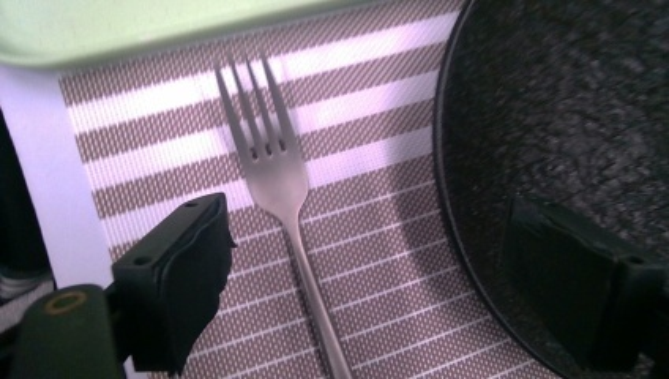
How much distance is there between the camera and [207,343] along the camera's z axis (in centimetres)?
13.7

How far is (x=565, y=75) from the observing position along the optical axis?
14.6 centimetres

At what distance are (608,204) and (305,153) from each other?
134 mm

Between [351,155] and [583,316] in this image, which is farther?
[351,155]

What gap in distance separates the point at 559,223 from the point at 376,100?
0.299 feet

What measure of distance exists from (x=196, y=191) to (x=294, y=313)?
6.3 centimetres

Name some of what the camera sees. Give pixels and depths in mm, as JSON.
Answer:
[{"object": "fork", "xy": [276, 182], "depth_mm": 138}]

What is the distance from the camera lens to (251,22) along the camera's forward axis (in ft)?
0.455

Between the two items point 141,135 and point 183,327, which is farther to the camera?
point 141,135

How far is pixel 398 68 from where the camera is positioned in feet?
0.485

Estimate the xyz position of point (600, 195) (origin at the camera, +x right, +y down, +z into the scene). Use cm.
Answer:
(11.7, 0.3, 14.9)

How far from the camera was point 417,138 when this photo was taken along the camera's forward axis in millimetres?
148

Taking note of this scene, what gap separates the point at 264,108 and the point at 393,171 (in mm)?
60

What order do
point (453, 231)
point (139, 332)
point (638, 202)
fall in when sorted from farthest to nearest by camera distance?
point (638, 202)
point (453, 231)
point (139, 332)

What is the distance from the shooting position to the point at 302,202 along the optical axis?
0.139 metres

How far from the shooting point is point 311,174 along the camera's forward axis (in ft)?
0.466

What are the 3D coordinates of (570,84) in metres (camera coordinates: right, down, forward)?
(0.102, -0.045, 0.147)

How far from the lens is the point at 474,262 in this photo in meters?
0.126
